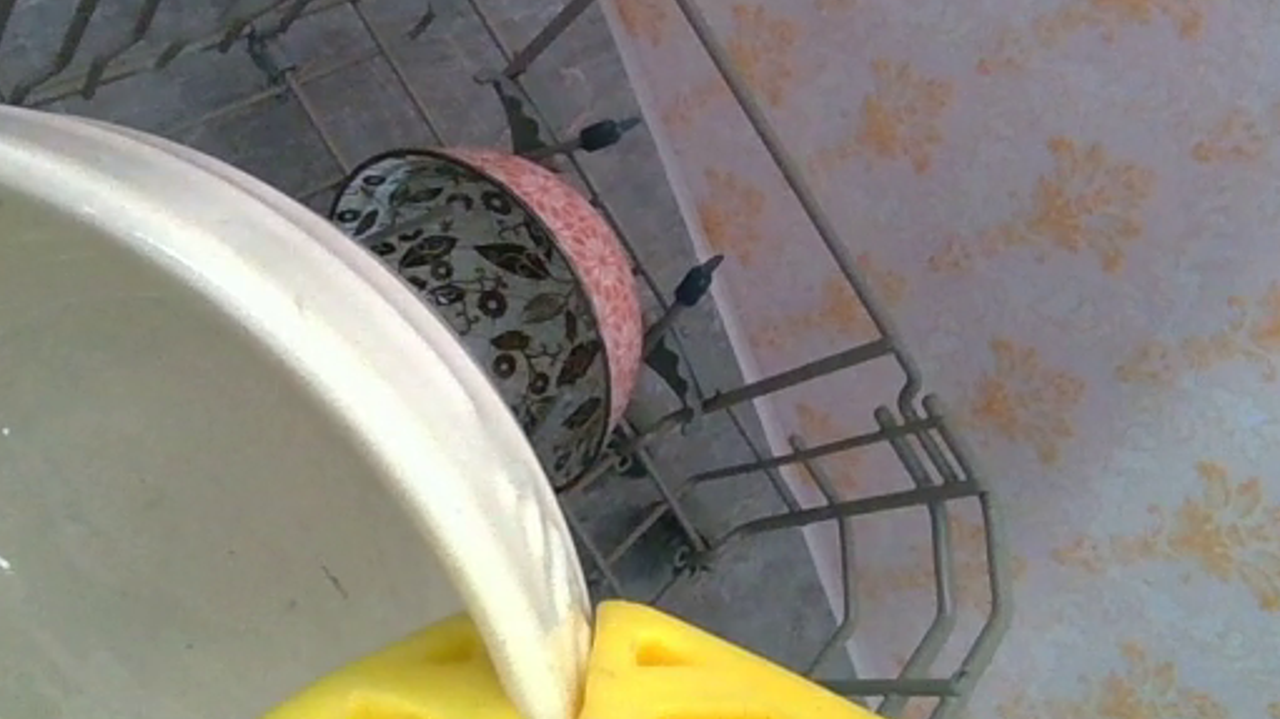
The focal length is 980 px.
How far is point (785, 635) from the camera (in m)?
0.446
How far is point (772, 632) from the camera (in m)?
0.443
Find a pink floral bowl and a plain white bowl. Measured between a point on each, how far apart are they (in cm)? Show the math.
Pink floral bowl: pixel (492, 234), depth ≈ 28.1 cm
Plain white bowl: pixel (123, 452), depth ≈ 12.0 cm
Offset in the image plane ≈ 4.8 cm
Depth offset = 28.1 − 12.0 = 16.1 cm
Straight-line distance = √(offset in the image plane² + depth offset²) = √(4.8² + 16.1²) = 16.8 cm
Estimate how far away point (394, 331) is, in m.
0.078
